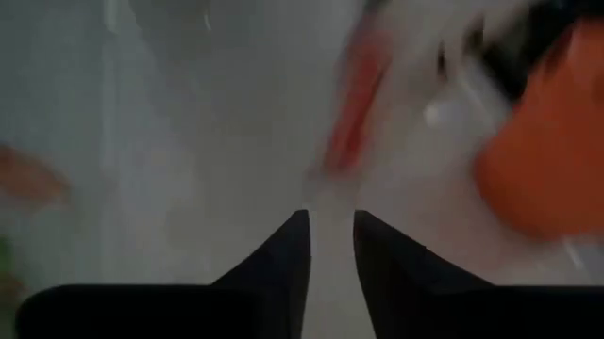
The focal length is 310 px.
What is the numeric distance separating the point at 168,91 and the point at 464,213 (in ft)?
0.869

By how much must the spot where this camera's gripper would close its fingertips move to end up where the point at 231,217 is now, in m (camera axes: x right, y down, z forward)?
(-0.060, 0.014, 0.099)

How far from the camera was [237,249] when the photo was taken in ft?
0.653

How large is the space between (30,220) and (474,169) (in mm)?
336

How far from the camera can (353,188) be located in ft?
0.795

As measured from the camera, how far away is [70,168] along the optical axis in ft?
0.657

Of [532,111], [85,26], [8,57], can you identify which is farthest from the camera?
[85,26]

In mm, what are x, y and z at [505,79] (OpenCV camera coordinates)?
(233, -105, 352)

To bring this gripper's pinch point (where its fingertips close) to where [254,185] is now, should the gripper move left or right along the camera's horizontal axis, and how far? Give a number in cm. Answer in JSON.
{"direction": "left", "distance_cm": 4.8}

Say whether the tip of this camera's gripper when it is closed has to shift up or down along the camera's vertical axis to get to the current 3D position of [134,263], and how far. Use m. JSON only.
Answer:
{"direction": "down", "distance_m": 0.037}

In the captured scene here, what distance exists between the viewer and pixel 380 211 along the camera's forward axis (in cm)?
23.8

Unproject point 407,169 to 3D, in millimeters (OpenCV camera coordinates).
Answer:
(88, 0, 264)

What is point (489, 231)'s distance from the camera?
0.252m

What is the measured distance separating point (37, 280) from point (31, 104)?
0.419ft

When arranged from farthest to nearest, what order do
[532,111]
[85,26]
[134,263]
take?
[85,26]
[532,111]
[134,263]

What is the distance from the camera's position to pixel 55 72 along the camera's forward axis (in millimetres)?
232

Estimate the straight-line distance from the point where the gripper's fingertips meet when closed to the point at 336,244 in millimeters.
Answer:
113

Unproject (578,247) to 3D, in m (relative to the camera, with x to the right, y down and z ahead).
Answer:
(0.238, 0.067, 0.264)

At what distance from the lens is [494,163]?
251 millimetres

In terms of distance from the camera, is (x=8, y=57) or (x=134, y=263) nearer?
(x=134, y=263)

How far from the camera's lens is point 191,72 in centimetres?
26.3

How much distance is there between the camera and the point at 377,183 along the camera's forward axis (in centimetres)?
25.0

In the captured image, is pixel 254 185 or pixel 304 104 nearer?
pixel 254 185

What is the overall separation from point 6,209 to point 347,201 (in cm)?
21.7

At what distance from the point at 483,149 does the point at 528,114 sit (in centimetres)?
6.6

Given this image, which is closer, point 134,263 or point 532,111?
point 134,263

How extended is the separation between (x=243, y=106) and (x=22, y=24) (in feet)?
0.625
